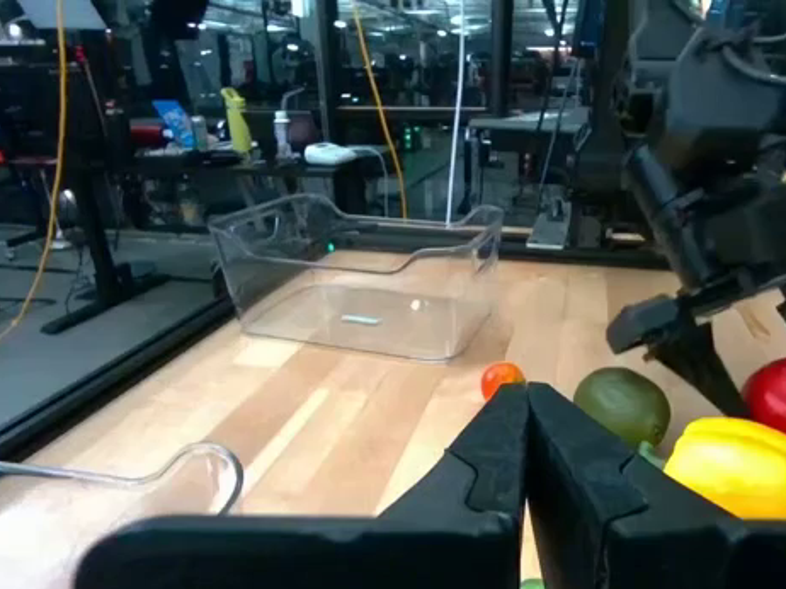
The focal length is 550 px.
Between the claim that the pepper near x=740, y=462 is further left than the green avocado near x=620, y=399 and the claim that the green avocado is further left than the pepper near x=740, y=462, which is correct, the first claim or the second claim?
the second claim
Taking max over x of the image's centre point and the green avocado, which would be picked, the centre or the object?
the object
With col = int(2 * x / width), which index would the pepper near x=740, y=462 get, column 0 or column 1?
column 1
